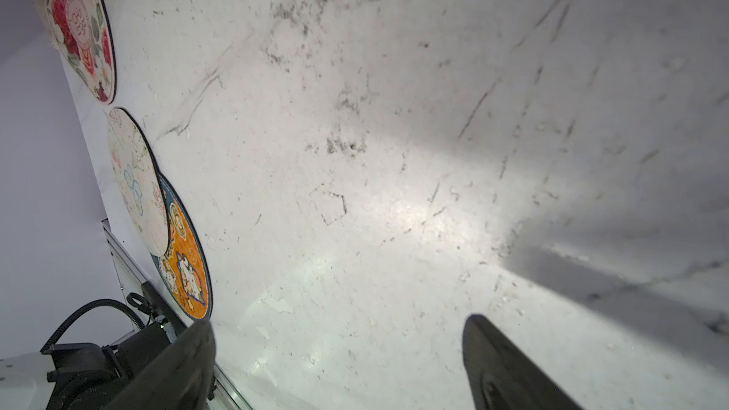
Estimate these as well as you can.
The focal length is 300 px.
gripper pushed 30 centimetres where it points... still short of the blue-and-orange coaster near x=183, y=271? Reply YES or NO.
NO.

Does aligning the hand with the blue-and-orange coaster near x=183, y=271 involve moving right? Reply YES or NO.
NO.

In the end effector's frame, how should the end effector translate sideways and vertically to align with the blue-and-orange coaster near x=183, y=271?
17.1 centimetres to the left and 16.4 centimetres down.

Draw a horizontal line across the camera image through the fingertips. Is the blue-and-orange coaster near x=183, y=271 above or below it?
Above.

